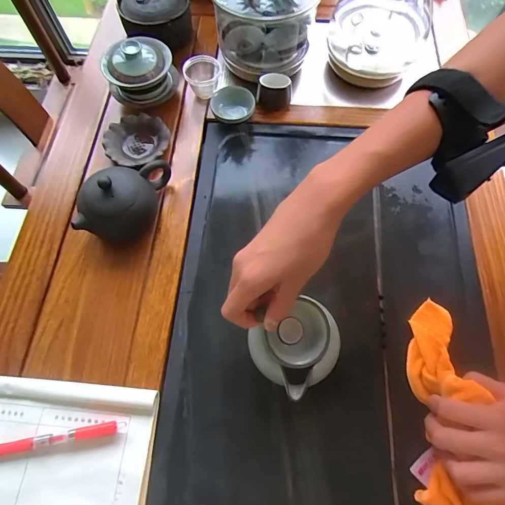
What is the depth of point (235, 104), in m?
0.496
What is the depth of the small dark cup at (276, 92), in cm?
52.9
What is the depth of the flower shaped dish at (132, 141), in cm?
49.9
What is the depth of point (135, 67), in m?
0.470
